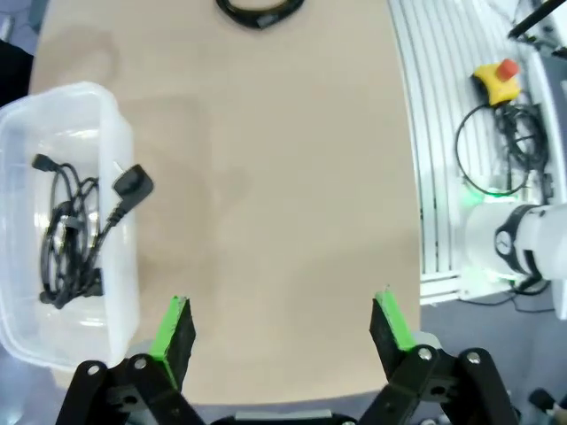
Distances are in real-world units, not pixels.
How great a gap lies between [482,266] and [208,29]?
0.624m

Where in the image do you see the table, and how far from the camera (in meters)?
[266,195], 0.406 meters

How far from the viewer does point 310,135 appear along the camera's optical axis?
0.405 meters

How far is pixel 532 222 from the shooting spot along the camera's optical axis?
1.239 ft

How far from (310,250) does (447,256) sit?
32.6cm

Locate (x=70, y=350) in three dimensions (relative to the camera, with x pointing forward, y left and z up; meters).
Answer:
(0.323, 0.271, -0.169)

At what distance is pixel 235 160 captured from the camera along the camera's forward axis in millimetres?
404

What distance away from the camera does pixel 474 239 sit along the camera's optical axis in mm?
533

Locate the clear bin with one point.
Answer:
[107, 97]

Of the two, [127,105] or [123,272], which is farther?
[127,105]

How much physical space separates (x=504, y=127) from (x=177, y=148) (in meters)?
0.622

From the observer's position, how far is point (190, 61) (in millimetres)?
398

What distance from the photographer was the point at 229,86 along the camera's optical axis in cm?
40.1

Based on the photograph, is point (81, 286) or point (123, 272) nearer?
point (81, 286)

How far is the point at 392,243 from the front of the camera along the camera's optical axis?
410 millimetres

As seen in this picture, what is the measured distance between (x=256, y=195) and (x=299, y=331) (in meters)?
0.189

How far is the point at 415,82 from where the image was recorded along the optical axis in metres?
0.553

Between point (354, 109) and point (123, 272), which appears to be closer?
point (123, 272)

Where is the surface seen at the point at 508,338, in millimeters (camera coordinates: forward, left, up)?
(974, -887, -472)
